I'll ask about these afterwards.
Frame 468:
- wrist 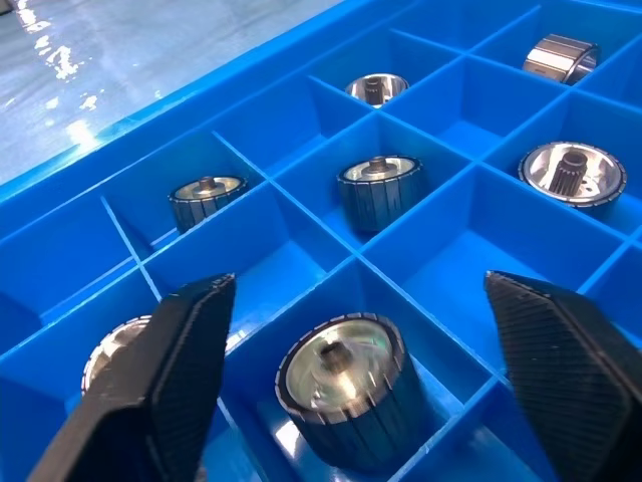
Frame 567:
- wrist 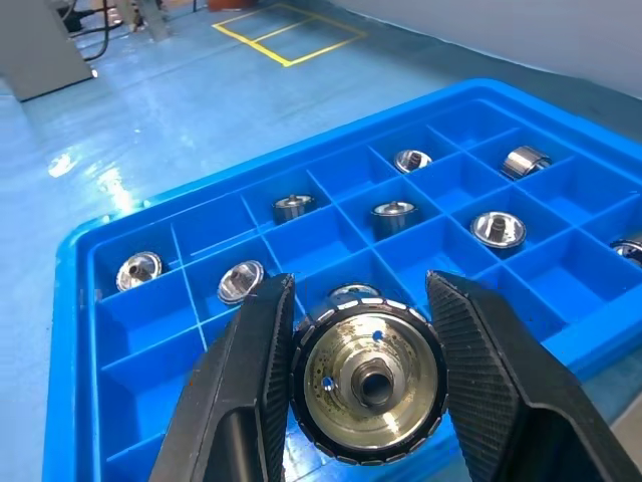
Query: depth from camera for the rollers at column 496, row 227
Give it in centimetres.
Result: 23.5 cm
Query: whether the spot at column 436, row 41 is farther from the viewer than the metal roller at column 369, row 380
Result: yes
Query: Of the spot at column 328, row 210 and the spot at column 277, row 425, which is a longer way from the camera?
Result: the spot at column 328, row 210
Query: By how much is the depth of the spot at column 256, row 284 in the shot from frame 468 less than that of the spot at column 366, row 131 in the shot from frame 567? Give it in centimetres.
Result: 11.2 cm
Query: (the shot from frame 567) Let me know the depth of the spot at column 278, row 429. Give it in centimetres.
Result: 6.9 cm
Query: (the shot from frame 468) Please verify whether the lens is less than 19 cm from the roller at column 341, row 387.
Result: yes
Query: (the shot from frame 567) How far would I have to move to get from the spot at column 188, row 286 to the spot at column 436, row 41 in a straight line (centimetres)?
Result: 48.6 cm
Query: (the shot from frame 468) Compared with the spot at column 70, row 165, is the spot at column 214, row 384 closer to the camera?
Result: yes
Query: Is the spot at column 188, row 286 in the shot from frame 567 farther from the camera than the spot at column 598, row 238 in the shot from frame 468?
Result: yes
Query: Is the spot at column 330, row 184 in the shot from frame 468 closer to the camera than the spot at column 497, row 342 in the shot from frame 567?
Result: no
